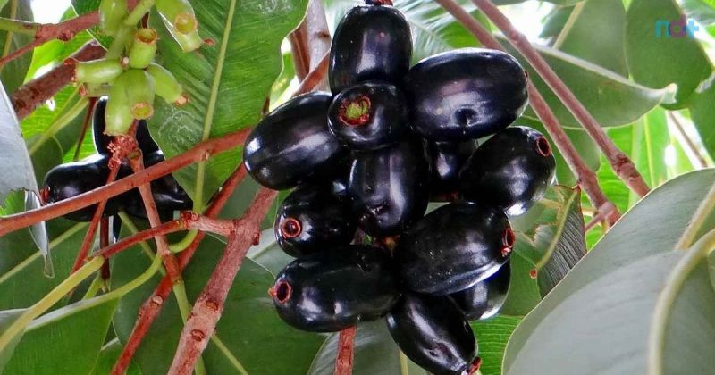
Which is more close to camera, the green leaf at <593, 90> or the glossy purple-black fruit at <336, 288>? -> glossy purple-black fruit
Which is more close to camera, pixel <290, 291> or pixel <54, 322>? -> pixel <290, 291>
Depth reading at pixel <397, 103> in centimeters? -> 20
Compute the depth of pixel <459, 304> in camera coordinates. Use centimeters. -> 21
